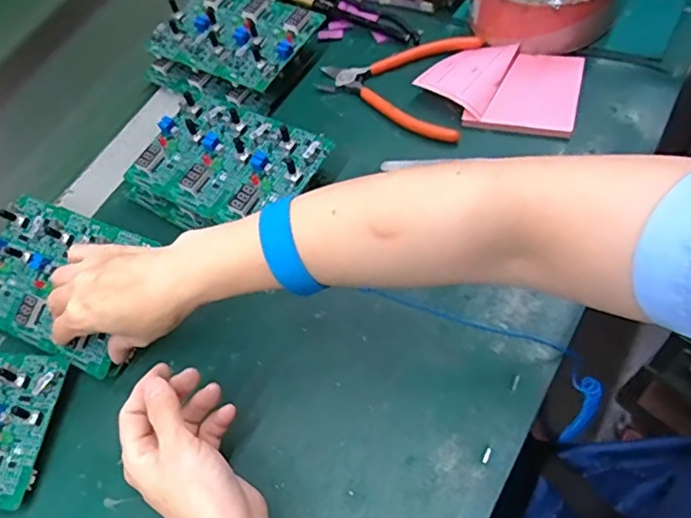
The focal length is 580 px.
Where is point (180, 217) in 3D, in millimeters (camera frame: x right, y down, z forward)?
(-139, -35, 476)

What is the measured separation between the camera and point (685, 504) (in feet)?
0.900

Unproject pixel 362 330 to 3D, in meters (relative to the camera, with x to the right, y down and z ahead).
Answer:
(0.011, 0.051, 0.413)

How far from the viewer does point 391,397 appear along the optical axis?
0.387m

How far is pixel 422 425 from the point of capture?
0.375 metres

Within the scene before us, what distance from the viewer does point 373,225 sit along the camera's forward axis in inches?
11.64

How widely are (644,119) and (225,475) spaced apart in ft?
1.341

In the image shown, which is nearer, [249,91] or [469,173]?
[469,173]

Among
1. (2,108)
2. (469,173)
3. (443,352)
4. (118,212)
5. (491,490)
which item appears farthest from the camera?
(2,108)

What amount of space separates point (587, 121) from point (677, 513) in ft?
1.038

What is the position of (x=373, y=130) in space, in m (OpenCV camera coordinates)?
(0.024, -0.113, 0.521)

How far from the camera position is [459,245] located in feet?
0.939

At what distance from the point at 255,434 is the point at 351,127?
0.285 m

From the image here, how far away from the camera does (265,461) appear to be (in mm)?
372

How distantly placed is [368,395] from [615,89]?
334 mm

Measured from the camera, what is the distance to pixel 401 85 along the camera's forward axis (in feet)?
1.724

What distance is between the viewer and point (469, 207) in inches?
10.92

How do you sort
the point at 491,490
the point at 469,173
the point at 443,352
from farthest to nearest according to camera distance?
the point at 443,352
the point at 491,490
the point at 469,173

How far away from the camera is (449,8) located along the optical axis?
22.31 inches

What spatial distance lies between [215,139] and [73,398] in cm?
23.0

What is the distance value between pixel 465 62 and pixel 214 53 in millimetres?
226

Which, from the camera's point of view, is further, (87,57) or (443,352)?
(87,57)

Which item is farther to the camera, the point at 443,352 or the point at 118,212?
the point at 118,212
